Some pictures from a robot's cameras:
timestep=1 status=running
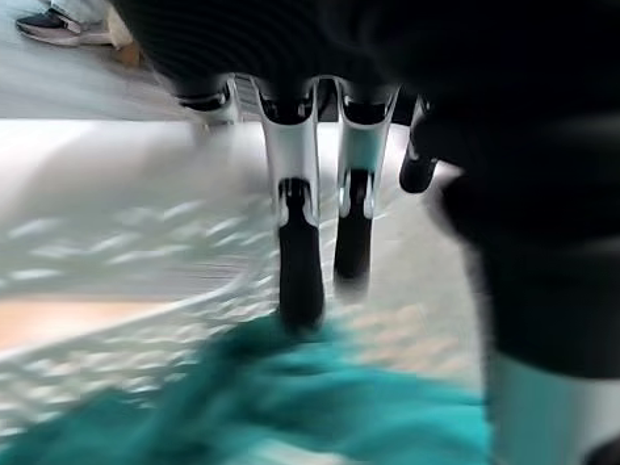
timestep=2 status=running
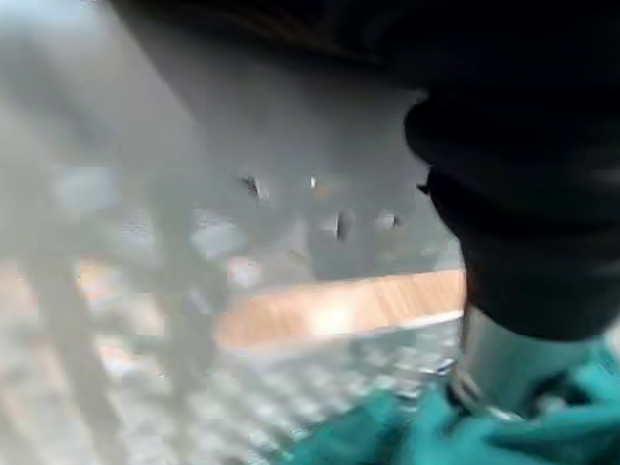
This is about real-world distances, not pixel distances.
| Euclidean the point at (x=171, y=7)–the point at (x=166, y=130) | 27 millimetres |
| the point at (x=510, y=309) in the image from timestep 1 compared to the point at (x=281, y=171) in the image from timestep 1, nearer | the point at (x=510, y=309) in the image from timestep 1 |
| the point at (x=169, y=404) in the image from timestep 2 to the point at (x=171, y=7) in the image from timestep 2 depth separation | 39 millimetres |
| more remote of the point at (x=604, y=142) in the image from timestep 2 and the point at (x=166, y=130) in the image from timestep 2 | the point at (x=166, y=130) in the image from timestep 2 |
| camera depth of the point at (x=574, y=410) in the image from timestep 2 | 95 millimetres |
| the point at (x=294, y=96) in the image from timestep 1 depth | 93 millimetres |
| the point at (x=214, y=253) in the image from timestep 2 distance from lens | 110 millimetres |
